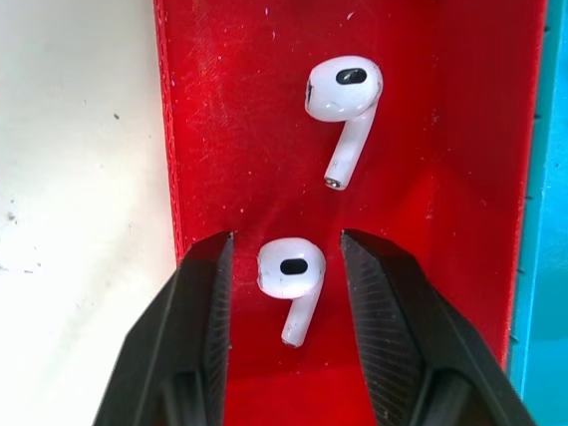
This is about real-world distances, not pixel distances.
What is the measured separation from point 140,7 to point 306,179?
0.066 m

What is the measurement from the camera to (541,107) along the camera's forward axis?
89 millimetres

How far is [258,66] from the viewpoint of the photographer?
0.110 m

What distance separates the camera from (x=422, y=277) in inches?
2.84

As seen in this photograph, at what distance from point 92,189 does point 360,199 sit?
0.080m

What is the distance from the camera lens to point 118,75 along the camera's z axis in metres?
0.106

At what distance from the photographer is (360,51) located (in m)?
0.113

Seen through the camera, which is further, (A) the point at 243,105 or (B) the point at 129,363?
(A) the point at 243,105

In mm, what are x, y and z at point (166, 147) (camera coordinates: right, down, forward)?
(-34, -19, 111)

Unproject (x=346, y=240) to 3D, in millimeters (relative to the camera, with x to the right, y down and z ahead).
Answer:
(15, 7, 96)

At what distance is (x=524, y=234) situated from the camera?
93mm

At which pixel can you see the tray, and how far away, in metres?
[233,121], 0.112 metres

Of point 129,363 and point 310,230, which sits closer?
point 129,363

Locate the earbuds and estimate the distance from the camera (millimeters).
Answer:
(290,268), 111 millimeters

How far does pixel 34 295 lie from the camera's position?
0.117 m

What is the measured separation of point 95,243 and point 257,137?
5.9cm

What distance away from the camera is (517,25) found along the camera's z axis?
85mm

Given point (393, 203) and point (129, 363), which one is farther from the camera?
point (393, 203)

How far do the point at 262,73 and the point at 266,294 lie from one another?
0.218 feet
